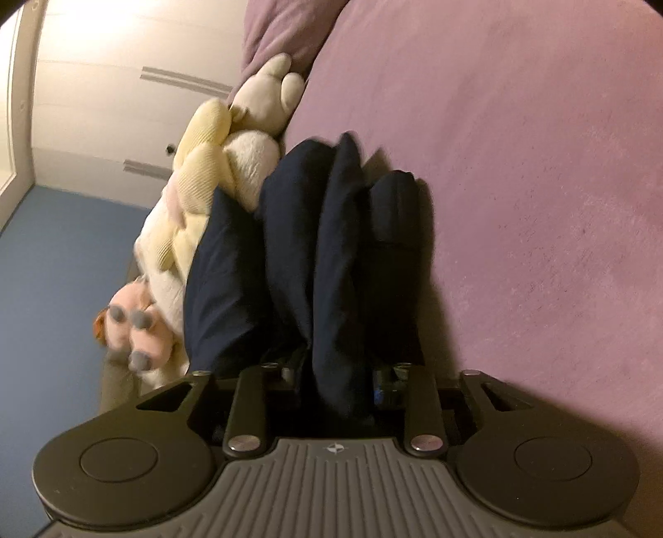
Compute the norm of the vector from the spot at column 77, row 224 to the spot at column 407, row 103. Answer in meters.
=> ~2.812 meters.
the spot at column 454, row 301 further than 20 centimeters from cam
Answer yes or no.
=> No.
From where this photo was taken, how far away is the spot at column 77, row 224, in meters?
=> ~1.898 meters.
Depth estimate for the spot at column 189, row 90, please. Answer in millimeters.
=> ~1609 millimeters.
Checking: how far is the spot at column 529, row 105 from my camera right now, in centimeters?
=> ~11.1 centimeters.
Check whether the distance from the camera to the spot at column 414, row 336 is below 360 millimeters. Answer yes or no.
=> Yes.
